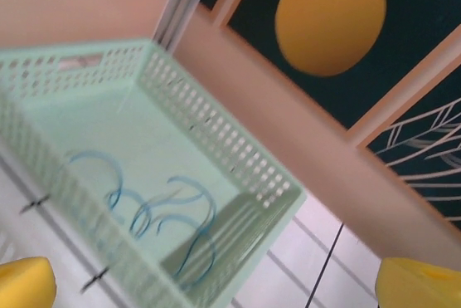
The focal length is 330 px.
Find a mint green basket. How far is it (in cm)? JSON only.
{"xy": [118, 98], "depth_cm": 50.4}
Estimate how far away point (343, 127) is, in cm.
59.0
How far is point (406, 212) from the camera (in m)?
0.579
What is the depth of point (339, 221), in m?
0.587
